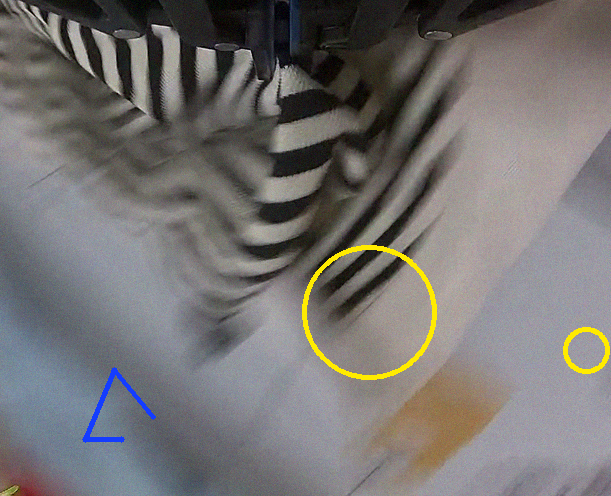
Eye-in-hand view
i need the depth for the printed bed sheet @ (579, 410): 22cm.
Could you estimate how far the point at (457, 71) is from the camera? 19cm.
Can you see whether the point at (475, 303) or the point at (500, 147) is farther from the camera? The point at (475, 303).
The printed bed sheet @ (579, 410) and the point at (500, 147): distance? 16cm.
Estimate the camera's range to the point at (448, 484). 29cm.
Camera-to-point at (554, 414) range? 23cm.
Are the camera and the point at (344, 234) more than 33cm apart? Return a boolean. False
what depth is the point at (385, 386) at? 28cm.
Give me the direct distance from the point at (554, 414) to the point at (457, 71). 20cm.
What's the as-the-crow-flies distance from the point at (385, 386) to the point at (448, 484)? 10cm.
